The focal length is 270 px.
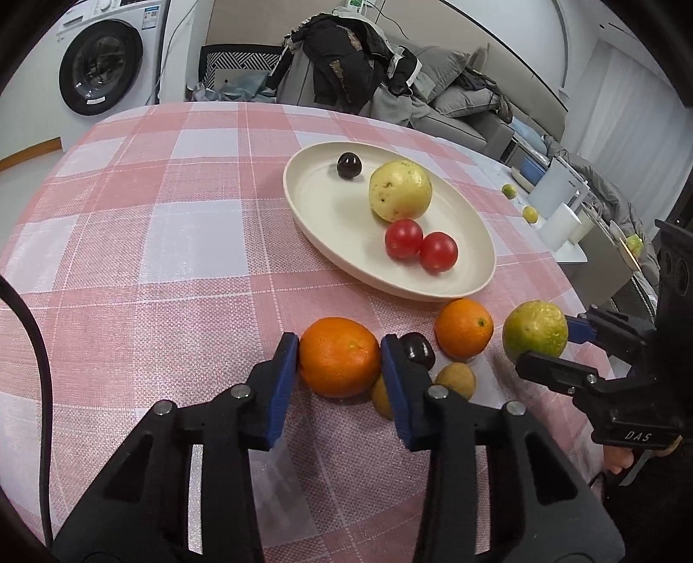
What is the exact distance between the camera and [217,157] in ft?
0.736

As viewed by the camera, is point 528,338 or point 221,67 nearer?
point 528,338

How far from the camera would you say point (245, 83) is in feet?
4.084

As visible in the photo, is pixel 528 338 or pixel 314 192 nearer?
pixel 528 338

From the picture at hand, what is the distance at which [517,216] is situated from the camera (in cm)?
37.4

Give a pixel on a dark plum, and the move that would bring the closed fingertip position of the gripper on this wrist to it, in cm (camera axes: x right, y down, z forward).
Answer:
[349,165], offset (0.9, -13.6, 10.9)

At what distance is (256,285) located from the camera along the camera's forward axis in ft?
0.505

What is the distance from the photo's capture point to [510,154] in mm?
1079

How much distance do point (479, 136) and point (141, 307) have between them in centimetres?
172.4

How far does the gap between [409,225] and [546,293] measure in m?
0.228

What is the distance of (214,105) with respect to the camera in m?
0.311

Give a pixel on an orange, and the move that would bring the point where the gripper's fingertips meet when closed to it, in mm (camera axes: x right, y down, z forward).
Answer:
[339, 362], offset (0, 4, -22)

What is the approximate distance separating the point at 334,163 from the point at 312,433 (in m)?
0.236

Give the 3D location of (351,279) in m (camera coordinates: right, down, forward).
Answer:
(0.008, 0.005, 0.179)

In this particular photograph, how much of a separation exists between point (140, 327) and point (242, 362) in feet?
0.204

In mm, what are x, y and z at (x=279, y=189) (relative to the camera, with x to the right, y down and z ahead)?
(-52, -70, 217)

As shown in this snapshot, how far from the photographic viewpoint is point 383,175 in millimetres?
193

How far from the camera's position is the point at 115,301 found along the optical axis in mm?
114

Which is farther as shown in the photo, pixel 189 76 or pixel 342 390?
pixel 189 76
